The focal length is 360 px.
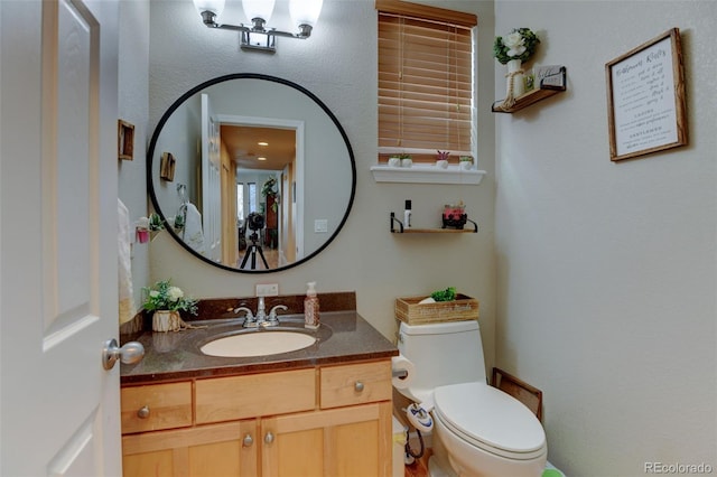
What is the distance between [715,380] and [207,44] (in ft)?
7.38

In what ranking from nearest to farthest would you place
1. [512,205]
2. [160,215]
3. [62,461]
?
[62,461], [160,215], [512,205]

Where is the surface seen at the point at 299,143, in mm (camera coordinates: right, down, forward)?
(-285, -459, 1748)

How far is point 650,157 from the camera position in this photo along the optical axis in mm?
1252

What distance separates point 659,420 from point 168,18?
2.47m

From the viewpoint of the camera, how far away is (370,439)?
1237mm

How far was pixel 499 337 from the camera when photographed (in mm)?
2031

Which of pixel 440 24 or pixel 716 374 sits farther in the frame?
pixel 440 24

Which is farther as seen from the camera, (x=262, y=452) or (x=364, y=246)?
(x=364, y=246)

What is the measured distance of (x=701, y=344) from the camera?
1.11 m

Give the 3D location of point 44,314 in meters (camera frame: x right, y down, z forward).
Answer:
(-0.49, 0.12, 0.56)

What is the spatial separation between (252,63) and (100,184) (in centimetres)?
118

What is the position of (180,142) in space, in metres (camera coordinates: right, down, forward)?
(-0.79, -0.43, 1.60)

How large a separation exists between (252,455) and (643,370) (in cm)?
137

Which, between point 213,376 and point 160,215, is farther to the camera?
point 160,215

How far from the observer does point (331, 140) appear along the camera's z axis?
1.78 m

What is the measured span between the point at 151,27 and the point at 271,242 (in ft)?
3.50

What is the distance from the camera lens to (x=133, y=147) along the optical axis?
1347mm

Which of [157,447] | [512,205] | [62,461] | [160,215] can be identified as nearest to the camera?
[62,461]

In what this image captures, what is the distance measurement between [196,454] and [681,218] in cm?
169

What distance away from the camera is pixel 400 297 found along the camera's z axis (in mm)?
1904

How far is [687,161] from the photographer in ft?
3.76

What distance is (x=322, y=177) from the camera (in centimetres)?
178
